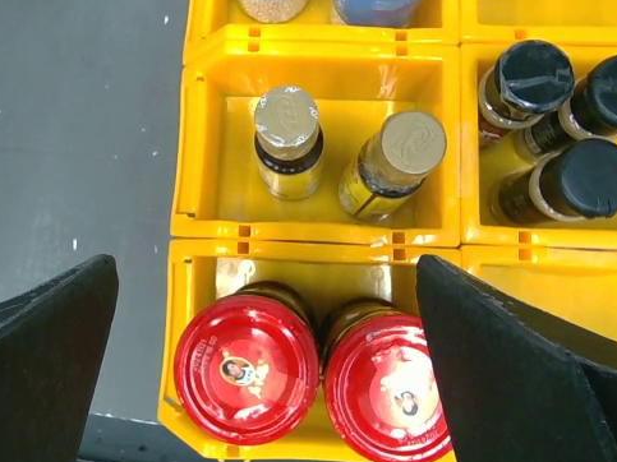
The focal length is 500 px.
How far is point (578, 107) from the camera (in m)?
0.275
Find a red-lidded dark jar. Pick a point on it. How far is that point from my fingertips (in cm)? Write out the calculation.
Where the fingertips would meet: at (265, 266), depth ≈ 14.9 cm
Red-lidded dark jar: at (245, 363), depth ≈ 22.1 cm
Ahead = object depth − fingertip depth = 22.1 − 14.9 = 7.2 cm
Right of the fingertips ≈ -1.1 cm
Down from the fingertips ≈ 5.3 cm
Total distance = √(ahead² + right² + down²) = √(7.2² + (-1.1)² + 5.3²) = 9.0 cm
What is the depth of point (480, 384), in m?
0.103
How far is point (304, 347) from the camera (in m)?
0.220
